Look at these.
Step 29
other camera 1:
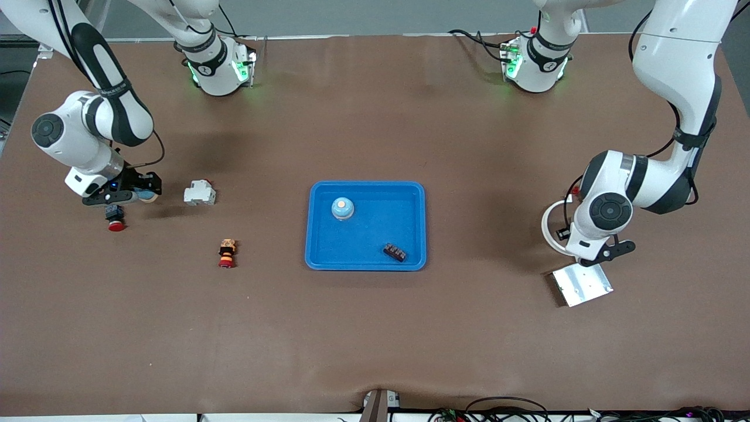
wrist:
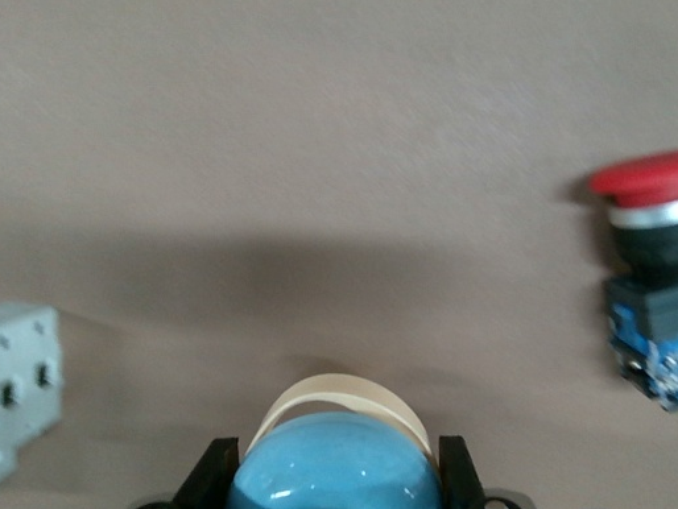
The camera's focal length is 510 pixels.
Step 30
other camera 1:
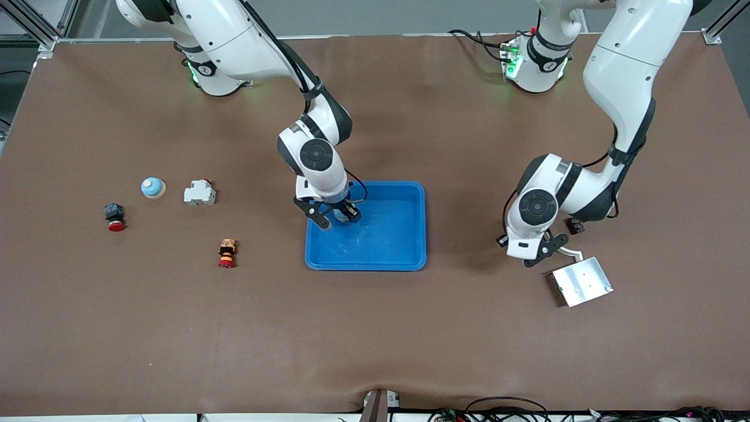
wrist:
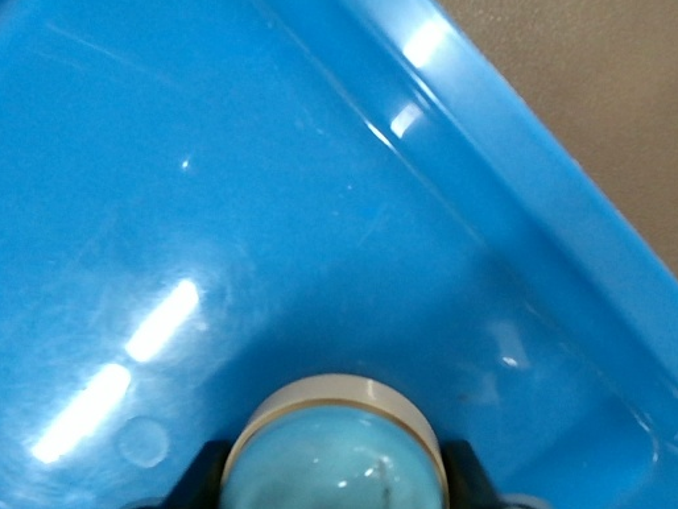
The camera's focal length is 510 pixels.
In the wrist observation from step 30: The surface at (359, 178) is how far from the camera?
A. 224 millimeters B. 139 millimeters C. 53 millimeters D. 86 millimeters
B
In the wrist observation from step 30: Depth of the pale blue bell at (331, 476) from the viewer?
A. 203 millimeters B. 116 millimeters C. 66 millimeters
B
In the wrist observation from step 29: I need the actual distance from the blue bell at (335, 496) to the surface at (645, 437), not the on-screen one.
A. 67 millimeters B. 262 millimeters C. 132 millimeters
C
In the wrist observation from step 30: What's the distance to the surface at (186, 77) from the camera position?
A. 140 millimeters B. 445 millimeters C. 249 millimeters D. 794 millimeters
A
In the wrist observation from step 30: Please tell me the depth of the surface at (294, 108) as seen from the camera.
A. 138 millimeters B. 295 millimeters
A
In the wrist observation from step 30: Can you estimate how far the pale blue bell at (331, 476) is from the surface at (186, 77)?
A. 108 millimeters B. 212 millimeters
A
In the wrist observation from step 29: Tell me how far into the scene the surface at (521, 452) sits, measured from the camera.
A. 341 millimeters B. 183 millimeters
B
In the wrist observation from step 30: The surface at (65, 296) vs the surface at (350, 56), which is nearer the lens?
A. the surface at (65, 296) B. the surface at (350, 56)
B
